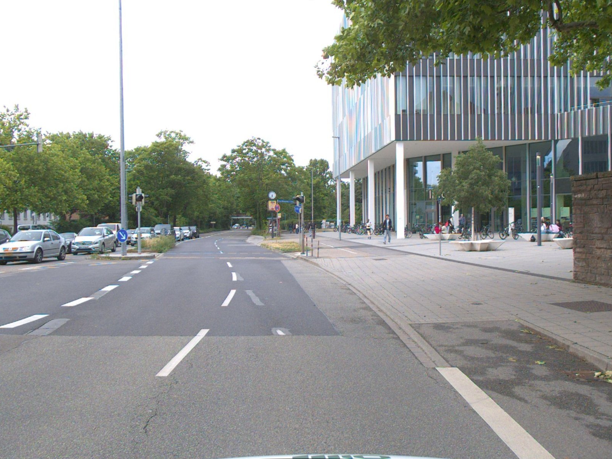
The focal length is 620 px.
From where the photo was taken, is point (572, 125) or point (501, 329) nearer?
point (501, 329)

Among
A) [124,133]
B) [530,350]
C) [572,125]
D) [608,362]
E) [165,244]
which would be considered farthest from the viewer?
[572,125]

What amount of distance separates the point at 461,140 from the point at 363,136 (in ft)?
51.4

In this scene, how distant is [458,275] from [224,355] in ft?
36.0

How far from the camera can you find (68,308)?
11392mm

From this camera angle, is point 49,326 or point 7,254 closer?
point 49,326

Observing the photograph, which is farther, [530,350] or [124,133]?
[124,133]

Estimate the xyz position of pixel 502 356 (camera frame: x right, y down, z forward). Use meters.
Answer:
(2.29, 1.41, 7.20)

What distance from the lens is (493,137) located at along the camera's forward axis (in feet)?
178

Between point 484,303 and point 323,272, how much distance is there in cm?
1003

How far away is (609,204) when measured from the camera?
506 inches

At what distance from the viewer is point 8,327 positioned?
9197 mm

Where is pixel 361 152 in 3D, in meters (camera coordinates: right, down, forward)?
(6.20, -8.23, 69.33)

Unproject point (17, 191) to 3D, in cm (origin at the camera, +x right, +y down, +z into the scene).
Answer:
(-2835, -360, 6069)

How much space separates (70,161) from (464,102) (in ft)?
130

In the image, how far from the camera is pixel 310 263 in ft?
84.8

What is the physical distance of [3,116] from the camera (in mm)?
59427

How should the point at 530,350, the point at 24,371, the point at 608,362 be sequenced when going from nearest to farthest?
the point at 24,371
the point at 608,362
the point at 530,350

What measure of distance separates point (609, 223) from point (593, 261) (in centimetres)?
104

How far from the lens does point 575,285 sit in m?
13.0

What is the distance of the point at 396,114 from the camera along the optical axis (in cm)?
5346

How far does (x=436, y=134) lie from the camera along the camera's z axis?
176ft

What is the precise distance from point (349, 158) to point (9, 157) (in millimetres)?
39572
